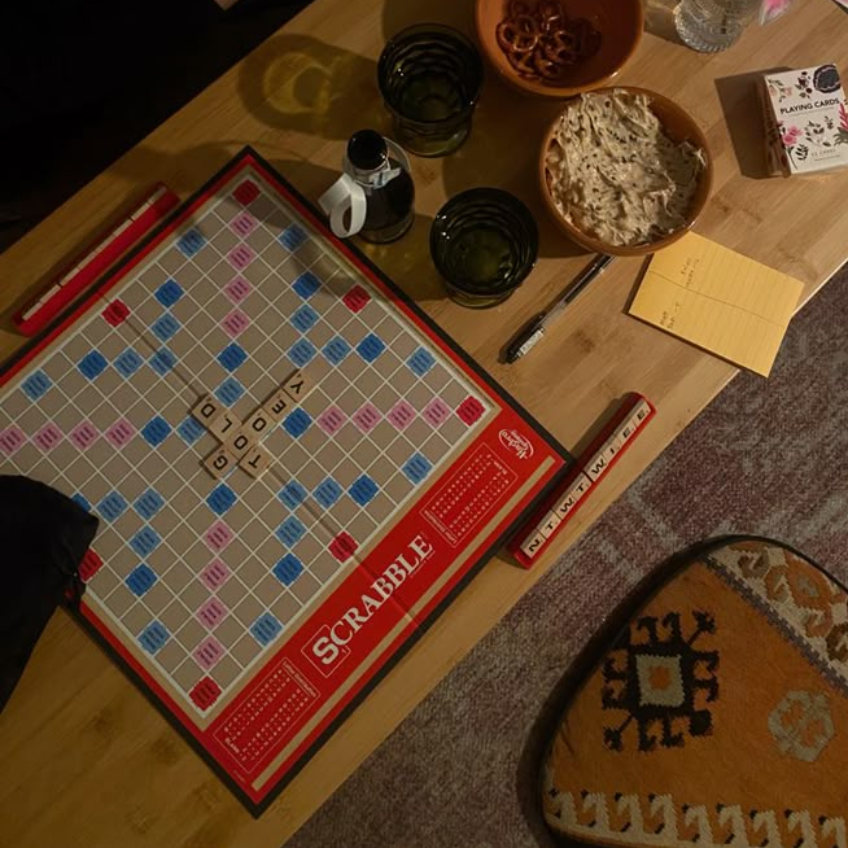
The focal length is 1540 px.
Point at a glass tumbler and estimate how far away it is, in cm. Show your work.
Pixel: (431, 87)
Endpoints: (428, 25), (433, 156)
Size in the image = sqrt((433 - 428)**2 + (156 - 25)**2) = 131 px
Physical size ~ 10.4 cm
Distance = focal length * physical size / size in the image = 1540 * 10.4 / 131 = 122.3 cm
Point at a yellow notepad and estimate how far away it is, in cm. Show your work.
Pixel: (718, 301)
Endpoints: (646, 272), (786, 327)
Size in the image = sqrt((786 - 646)**2 + (327 - 272)**2) = 150 px
Physical size ~ 11.7 cm
Distance = focal length * physical size / size in the image = 1540 * 11.7 / 150 = 120.1 cm
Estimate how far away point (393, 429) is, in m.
1.171
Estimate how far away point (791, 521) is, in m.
1.631
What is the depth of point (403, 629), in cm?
113.3
